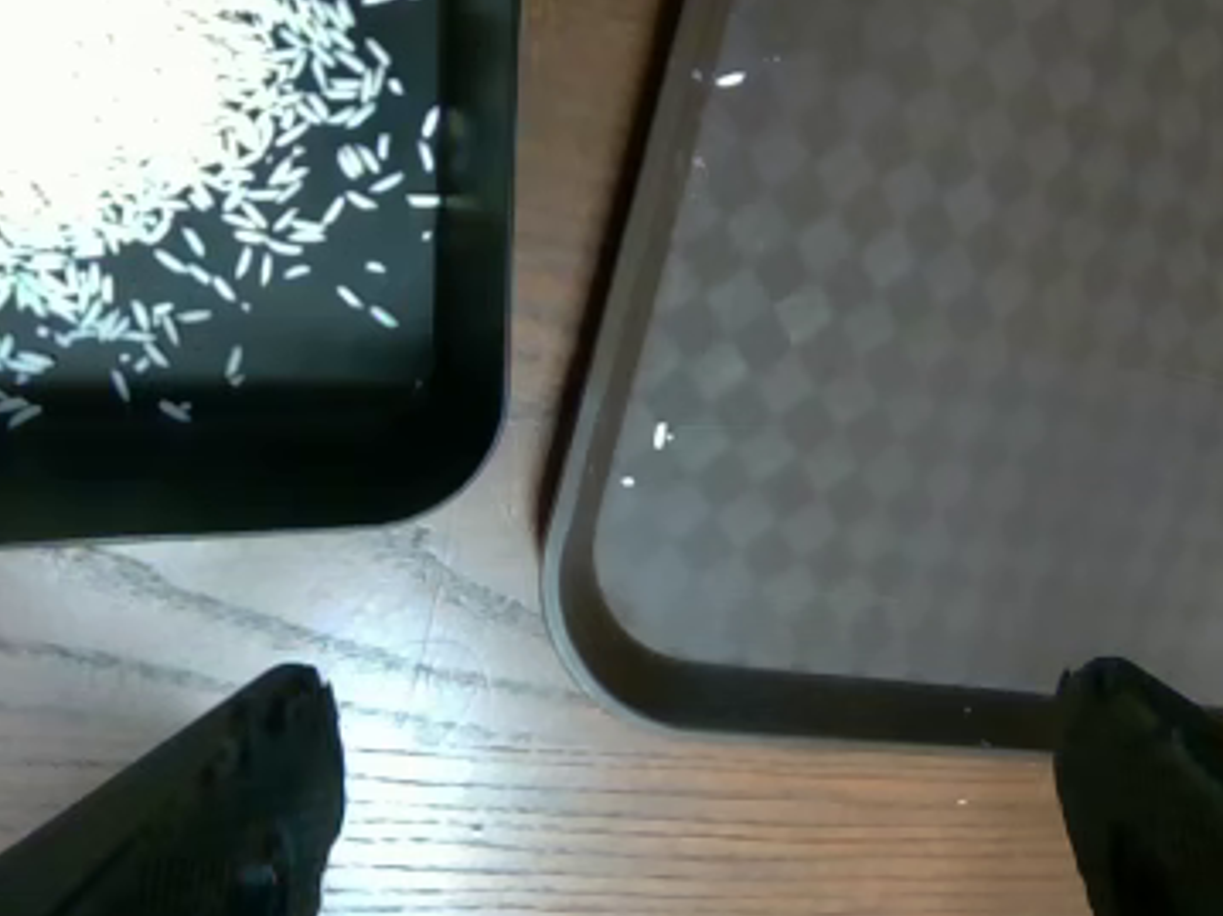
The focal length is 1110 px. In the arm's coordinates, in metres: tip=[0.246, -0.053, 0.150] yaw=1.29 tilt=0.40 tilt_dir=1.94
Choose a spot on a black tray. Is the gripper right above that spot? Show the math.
Black tray: at (345, 444)
Going straight down, the gripper lands at: (457, 342)
Gap right in the picture ≈ -0.024 m
Gap up in the picture ≈ -0.022 m
Picture right, in the arm's axes = (cos(yaw), sin(yaw)) = (cos(1.29), sin(1.29)) = (0.277, 0.961)
Picture up, in the arm's axes = (-sin(yaw), cos(yaw)) = (-0.961, 0.277)
Move = gap right × picture right + gap up × picture up = -0.024 × (0.277, 0.961) + (-0.022) × (-0.961, 0.277) = (0.014, -0.029) m
Target = tip + move = (0.246, -0.053) + (0.014, -0.029) = (0.260, -0.082) m
Distance to move = √(0.014² + (-0.029)²) = 0.032 m
Lined up (within 0.02 m)? 0.032 ≥ 0.02, so no
